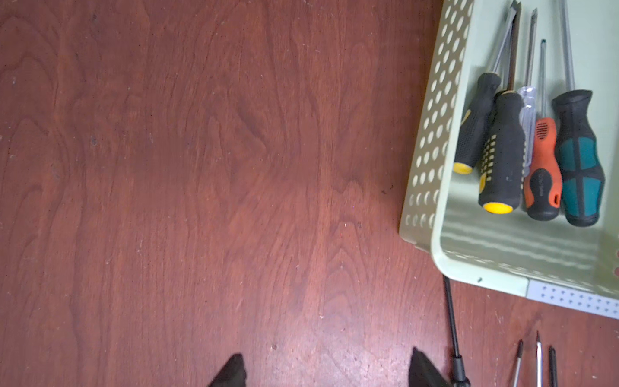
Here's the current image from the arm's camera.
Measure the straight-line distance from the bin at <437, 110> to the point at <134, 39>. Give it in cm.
24.9
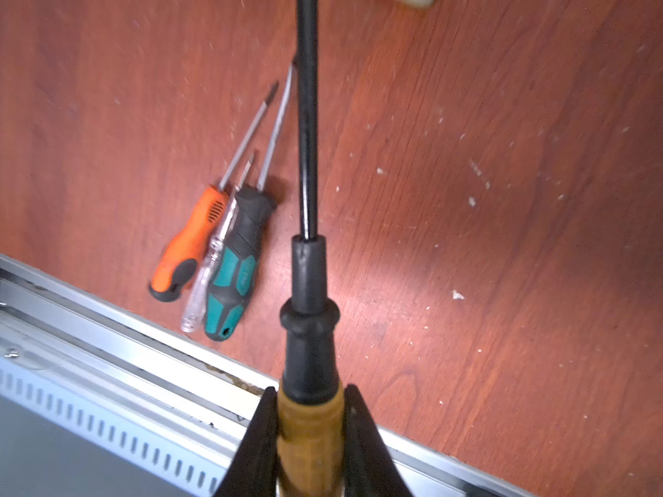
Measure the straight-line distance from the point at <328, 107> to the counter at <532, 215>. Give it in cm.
13.4
